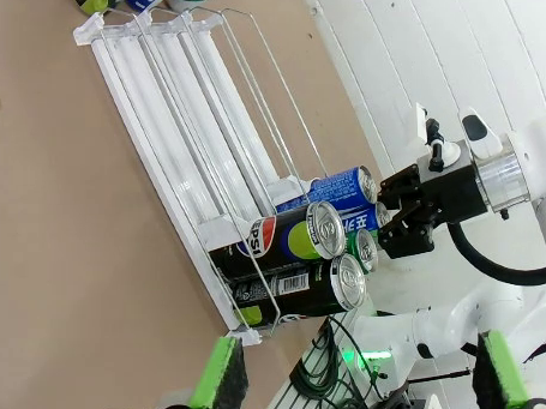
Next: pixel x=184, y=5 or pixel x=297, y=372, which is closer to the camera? Pixel x=184, y=5
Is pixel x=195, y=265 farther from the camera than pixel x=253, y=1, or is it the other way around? Pixel x=253, y=1
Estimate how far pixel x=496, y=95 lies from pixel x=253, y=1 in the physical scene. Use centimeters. Approx. 137.2 cm
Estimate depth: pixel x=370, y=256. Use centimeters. Approx. 47.4 cm
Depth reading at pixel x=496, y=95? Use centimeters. Approx. 167.0 cm
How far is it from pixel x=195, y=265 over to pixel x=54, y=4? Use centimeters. Approx. 31.6 cm
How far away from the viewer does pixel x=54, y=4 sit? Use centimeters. Approx. 37.8 cm
